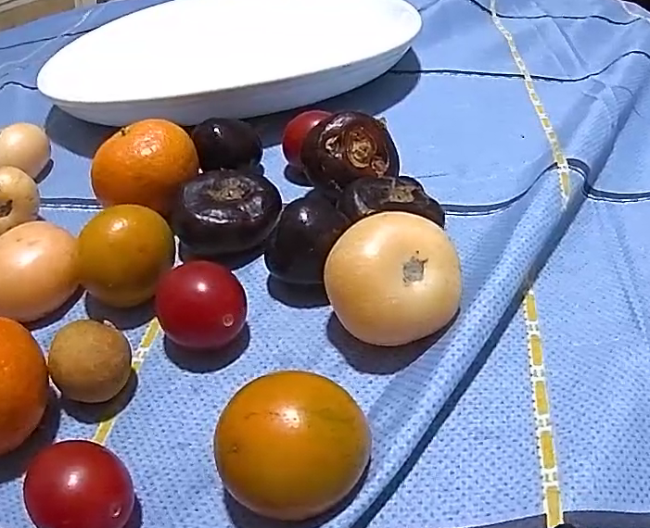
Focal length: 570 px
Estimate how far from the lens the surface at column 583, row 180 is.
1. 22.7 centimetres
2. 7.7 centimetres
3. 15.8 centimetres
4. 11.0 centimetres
1
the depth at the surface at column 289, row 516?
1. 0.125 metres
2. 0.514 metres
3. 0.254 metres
1
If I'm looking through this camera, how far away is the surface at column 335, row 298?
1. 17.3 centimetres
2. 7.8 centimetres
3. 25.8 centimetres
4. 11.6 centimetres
1
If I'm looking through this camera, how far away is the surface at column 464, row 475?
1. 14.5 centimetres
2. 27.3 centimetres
1
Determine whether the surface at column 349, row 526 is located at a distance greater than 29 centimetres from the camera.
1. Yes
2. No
2
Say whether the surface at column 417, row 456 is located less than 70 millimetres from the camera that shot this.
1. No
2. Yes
1
